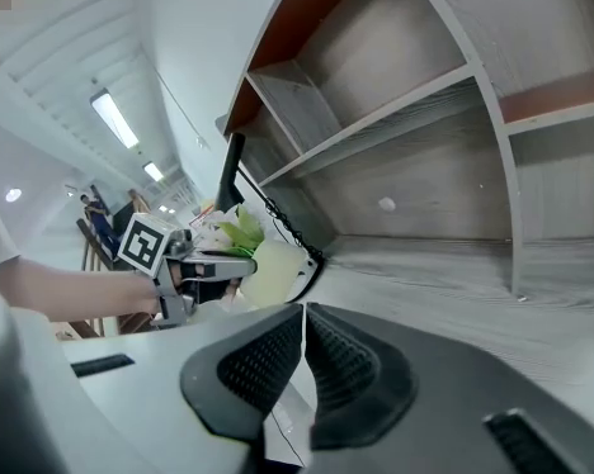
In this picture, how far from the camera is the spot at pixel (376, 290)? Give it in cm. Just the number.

42.4

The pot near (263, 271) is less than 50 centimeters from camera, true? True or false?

True

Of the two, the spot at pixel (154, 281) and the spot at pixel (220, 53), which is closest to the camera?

spot at pixel (154, 281)

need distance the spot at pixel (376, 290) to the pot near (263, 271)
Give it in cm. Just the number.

27.5

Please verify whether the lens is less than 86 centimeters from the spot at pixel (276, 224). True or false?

True

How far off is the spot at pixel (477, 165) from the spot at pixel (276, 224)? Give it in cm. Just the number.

54.7

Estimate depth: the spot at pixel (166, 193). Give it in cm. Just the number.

401.1

